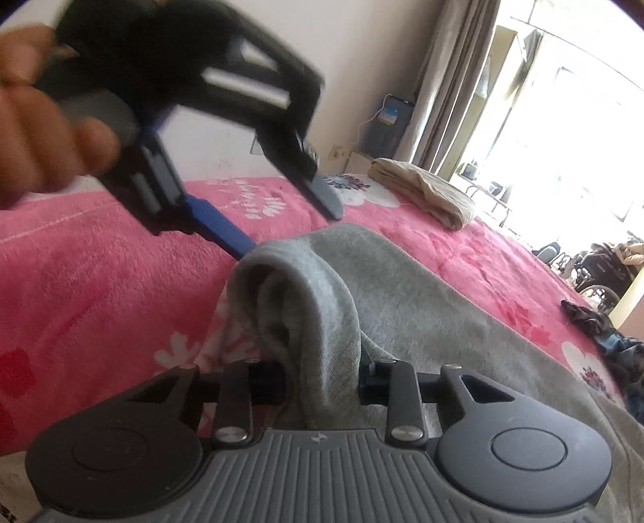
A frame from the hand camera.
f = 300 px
Input: The point at (185, 396) or the point at (342, 249), farther from camera?
a. the point at (185, 396) b. the point at (342, 249)
Output: b.
Input: What's the range from the camera to the point at (543, 80)?
a. 1664 mm b. 1048 mm
Output: a.
Input: Which is closer to the camera if you compare the point at (407, 68) and the point at (455, 201)?
a. the point at (455, 201) b. the point at (407, 68)
Output: a.
Input: Tell me the distance between the camera and the point at (484, 118).
a. 894 mm b. 1660 mm
Output: b.
Input: Work out how far the point at (458, 313) is from the camera's viewpoint.
a. 50 mm b. 110 mm c. 241 mm d. 23 mm
Output: c.
Input: Give an estimate of the distance between the point at (458, 313) and the point at (185, 396).
a. 113 mm b. 233 mm c. 482 mm
Output: b.
